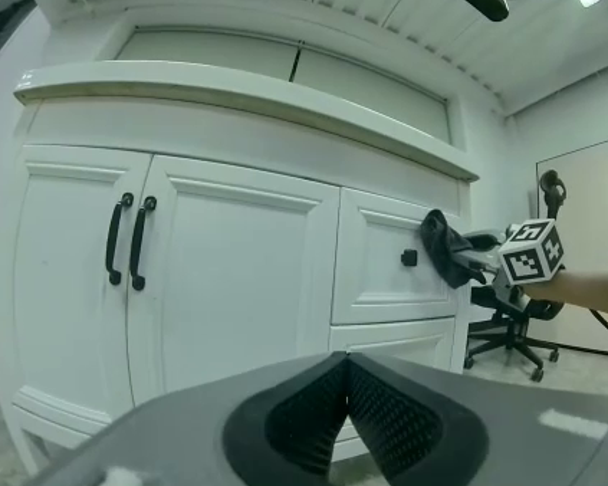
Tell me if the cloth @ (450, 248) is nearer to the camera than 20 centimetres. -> no
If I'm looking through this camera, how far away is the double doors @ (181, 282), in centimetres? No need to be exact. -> Looks like 27 centimetres.
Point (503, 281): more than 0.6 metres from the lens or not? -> no
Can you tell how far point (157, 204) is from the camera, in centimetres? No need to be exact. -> Point (157, 204) sits about 27 centimetres away.
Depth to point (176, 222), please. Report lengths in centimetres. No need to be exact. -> 28 centimetres.
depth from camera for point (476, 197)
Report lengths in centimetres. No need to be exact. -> It's 158 centimetres away.
